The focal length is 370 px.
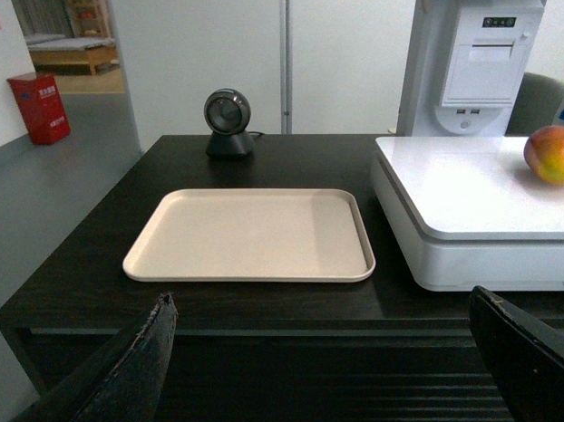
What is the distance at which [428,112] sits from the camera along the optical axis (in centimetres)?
63.9

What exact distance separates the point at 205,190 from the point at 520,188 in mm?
447

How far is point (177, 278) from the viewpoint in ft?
1.391

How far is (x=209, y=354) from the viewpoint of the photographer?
39.2cm

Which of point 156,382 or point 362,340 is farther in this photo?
point 362,340

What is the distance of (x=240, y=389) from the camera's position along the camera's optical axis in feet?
1.356

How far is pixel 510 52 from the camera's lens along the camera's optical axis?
559mm

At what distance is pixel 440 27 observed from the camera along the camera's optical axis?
574 millimetres

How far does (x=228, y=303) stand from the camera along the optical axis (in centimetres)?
39.8

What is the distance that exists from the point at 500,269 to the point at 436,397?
17.4 centimetres

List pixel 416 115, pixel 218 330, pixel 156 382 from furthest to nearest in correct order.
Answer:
pixel 416 115
pixel 218 330
pixel 156 382

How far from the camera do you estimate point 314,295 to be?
1.330ft

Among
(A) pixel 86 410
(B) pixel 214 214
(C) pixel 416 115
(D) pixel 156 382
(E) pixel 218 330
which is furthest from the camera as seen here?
(C) pixel 416 115

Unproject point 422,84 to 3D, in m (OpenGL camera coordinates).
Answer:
(0.241, 0.218, -0.625)

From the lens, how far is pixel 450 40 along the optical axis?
1.831 feet

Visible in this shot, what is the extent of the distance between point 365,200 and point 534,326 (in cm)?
51.7

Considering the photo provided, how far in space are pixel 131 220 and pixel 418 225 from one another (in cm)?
40.6

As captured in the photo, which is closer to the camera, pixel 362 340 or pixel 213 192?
pixel 362 340

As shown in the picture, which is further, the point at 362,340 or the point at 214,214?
the point at 214,214

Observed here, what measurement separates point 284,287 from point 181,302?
0.377 feet

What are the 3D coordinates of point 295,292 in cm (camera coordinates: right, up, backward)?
(1.5, -9.2, -41.1)

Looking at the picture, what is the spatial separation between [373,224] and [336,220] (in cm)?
5.2

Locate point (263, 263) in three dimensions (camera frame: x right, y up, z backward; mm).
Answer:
(-23, -66, -452)
